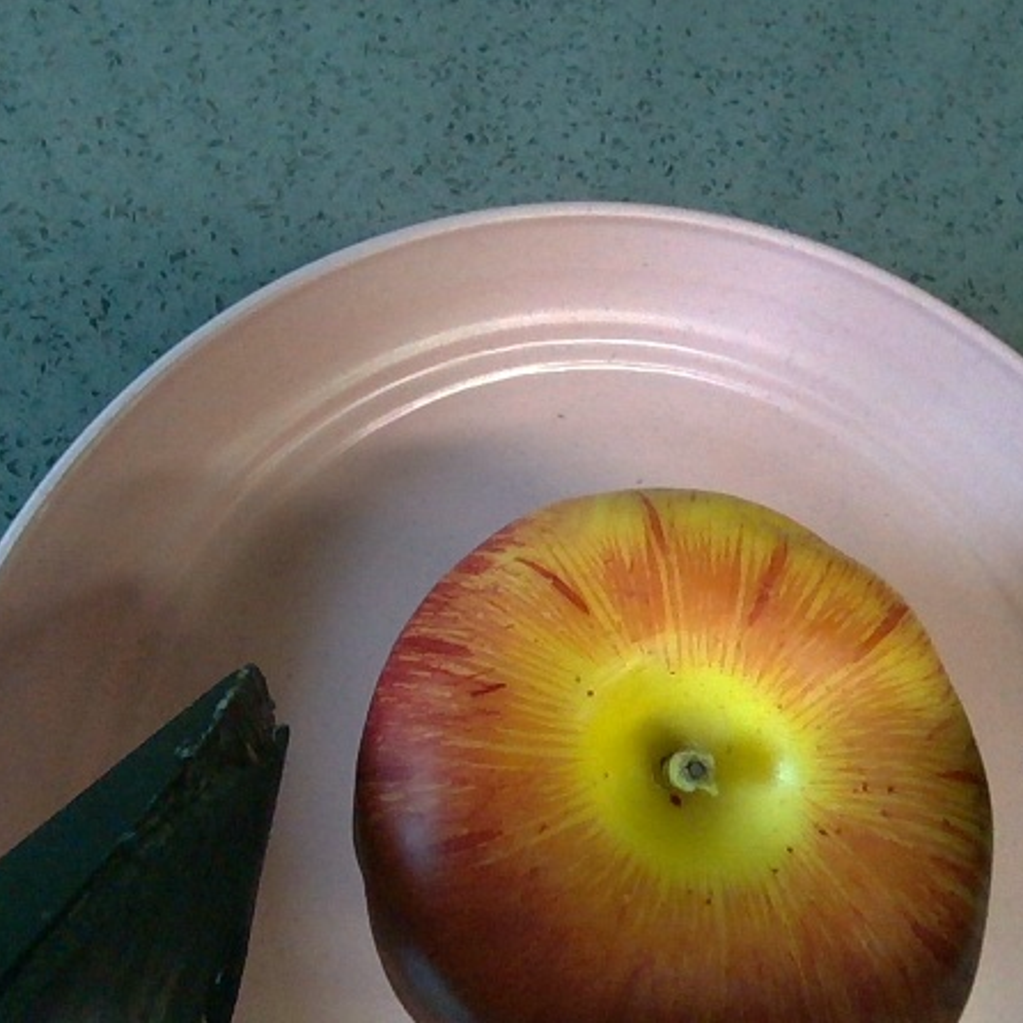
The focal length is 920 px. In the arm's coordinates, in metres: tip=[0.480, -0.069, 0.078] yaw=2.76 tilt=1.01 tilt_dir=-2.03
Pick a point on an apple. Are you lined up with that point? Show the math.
Apple: at (668, 769)
Going straight down, the gripper lands at: (639, 678)
Error right in the image ≈ -0.001 m
Error up in the image ≈ -0.012 m
Image right, in the arm's axes = (cos(yaw), sin(yaw)) = (cos(2.76), sin(2.76)) = (-0.928, 0.372)
Image up, in the arm's axes = (-sin(yaw), cos(yaw)) = (-0.372, -0.928)
Move = error right × image right + error up × image up = -0.001 × (-0.928, 0.372) + (-0.012) × (-0.372, -0.928) = (0.005, 0.011) m
New position = tip + move = (0.480, -0.069) + (0.005, 0.011) = (0.485, -0.058) m
Length of the move = √(0.005² + 0.011²) = 0.012 m
Lined up (within 0.02 m)? 0.012 < 0.02, so yes
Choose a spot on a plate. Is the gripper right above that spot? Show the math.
Plate: at (267, 501)
Going straight down, the gripper lands at: (639, 678)
Error right in the image ≈ -0.050 m
Error up in the image ≈ 0.037 m
Image right, in the arm's axes = (cos(yaw), sin(yaw)) = (cos(2.76), sin(2.76)) = (-0.928, 0.372)
Image up, in the arm's axes = (-sin(yaw), cos(yaw)) = (-0.372, -0.928)
Move = error right × image right + error up × image up = -0.050 × (-0.928, 0.372) + 0.037 × (-0.372, -0.928) = (0.033, -0.053) m
New position = tip + move = (0.480, -0.069) + (0.033, -0.053) = (0.513, -0.122) m
Length of the move = √(0.033² + (-0.053)²) = 0.062 m
Lined up (within 0.02 m)? 0.062 ≥ 0.02, so no
